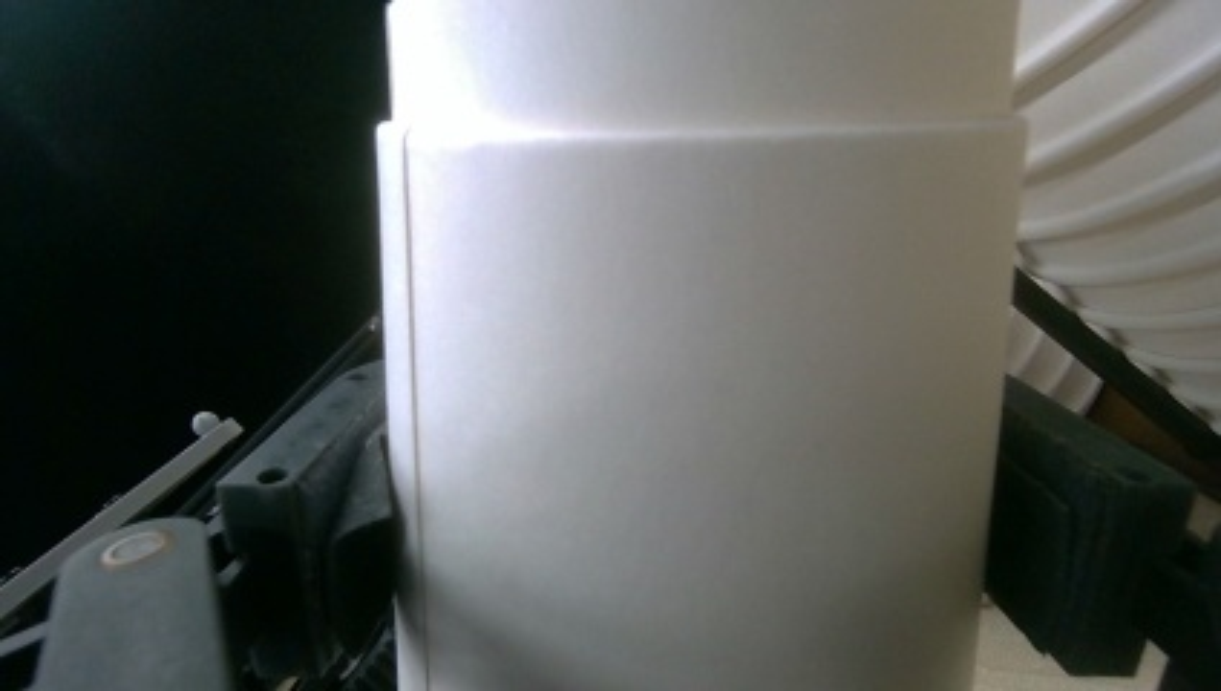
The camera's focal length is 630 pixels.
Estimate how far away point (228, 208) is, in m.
1.135
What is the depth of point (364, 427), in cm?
7.4
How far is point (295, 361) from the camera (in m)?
1.205
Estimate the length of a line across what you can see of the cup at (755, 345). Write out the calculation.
True size ≈ 6.3 cm
Opposite edges: (387, 345), (1000, 345)
Apparent size = 1000 - 387 = 613 px
